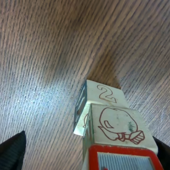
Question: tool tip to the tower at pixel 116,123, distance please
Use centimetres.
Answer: About 2.7 centimetres

